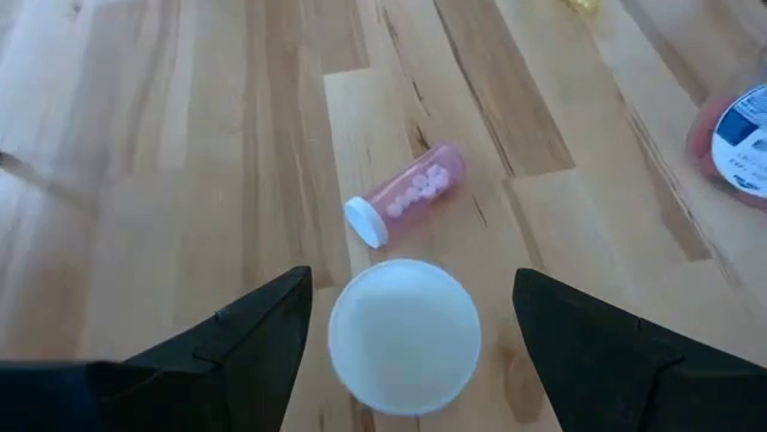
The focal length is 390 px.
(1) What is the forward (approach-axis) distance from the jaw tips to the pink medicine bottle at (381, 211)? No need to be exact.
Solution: roughly 3in
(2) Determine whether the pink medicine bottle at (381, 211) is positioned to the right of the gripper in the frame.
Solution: no
